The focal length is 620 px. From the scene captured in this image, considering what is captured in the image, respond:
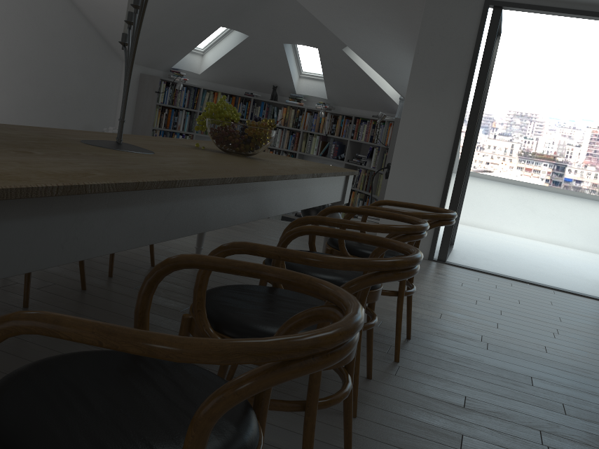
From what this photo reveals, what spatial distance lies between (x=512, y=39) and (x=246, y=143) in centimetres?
2080

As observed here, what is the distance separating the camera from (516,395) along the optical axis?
281cm

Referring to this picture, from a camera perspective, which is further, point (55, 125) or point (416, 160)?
point (55, 125)

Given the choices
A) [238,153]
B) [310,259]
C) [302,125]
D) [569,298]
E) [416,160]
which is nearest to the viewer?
[310,259]

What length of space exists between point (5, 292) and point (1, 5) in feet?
17.1

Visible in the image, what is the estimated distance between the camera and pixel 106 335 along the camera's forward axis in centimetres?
76

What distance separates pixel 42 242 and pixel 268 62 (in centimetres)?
926

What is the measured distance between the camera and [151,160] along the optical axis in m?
2.01

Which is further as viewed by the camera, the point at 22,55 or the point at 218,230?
the point at 22,55

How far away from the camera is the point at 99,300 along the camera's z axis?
301 cm

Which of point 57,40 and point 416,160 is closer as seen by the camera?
point 416,160

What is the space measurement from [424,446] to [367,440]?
208mm

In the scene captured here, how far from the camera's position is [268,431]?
2050 mm

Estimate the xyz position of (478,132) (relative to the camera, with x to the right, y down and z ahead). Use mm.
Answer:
(1903, -986, 6623)

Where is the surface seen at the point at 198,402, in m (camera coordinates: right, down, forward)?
(-0.18, 0.31, 1.09)

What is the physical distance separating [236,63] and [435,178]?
538cm

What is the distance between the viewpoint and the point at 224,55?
9.89 m

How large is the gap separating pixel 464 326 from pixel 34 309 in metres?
2.42

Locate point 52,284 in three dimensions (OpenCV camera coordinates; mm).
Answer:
(-1238, 301, 3100)

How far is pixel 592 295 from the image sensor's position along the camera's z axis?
18.2 ft

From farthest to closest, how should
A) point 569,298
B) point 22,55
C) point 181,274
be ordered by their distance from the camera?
point 22,55, point 569,298, point 181,274

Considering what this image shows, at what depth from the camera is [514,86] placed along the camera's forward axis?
2140cm

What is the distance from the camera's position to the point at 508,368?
317 cm
